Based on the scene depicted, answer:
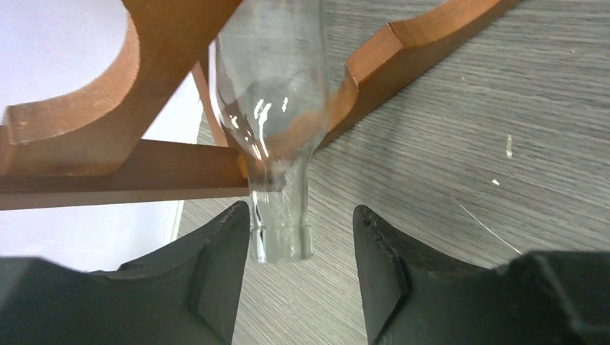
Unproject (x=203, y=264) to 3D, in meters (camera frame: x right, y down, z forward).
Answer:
(-0.028, 0.025, 0.087)

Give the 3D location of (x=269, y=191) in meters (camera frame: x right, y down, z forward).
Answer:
(-0.015, 0.007, 0.135)

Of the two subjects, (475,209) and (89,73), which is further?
(89,73)

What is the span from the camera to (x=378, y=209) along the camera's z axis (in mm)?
185

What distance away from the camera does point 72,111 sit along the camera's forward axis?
11.1 cm

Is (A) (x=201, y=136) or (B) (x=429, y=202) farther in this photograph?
(A) (x=201, y=136)

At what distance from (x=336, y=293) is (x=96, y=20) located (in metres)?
0.311

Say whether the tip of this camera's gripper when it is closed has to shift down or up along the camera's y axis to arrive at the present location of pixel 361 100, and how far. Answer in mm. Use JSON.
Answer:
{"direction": "up", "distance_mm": 57}

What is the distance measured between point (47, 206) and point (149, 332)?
4.27 inches

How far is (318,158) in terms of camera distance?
21.2 centimetres

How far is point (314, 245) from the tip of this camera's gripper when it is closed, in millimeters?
72

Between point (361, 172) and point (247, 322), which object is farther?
point (247, 322)

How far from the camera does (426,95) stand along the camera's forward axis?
16.8cm

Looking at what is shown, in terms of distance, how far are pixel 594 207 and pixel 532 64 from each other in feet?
0.218

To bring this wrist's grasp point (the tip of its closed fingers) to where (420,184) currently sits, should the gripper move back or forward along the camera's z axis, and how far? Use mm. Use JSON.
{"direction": "forward", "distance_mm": 21}

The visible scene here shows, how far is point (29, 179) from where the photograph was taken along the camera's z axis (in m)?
0.122

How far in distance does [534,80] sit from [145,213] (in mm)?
401

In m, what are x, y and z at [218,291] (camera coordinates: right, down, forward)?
(-0.028, 0.038, 0.101)

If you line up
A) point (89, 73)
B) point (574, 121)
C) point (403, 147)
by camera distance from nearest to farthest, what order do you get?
point (574, 121), point (403, 147), point (89, 73)

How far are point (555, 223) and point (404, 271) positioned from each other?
0.347ft

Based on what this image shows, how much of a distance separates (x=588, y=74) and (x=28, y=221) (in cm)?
42.9

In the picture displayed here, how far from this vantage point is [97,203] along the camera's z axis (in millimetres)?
148

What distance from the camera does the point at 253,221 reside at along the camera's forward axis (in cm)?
13.8

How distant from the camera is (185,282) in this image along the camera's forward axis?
0.242 feet

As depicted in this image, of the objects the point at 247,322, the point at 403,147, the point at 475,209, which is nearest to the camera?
the point at 475,209

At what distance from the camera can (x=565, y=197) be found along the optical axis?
0.434 ft

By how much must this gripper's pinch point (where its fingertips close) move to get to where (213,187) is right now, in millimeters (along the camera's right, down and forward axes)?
(-52, -10, 37)
